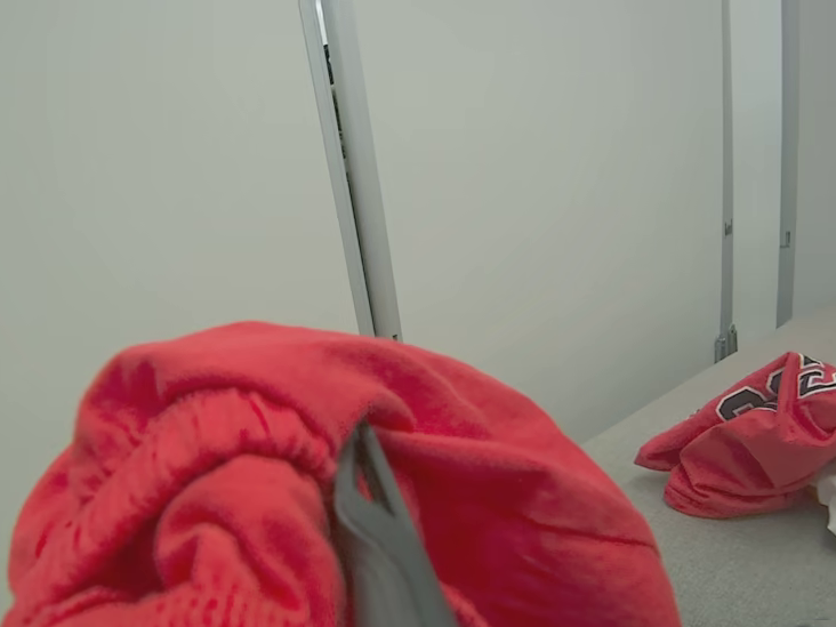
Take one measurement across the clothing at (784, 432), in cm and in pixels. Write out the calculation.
Real size ≈ 13.8 cm
Endpoints: (767, 511), (802, 354)
Size in the image = √((802 - 767)² + (511 - 354)²) = 161 px
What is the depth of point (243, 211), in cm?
66.1
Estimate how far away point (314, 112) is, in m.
0.689
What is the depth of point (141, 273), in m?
0.607
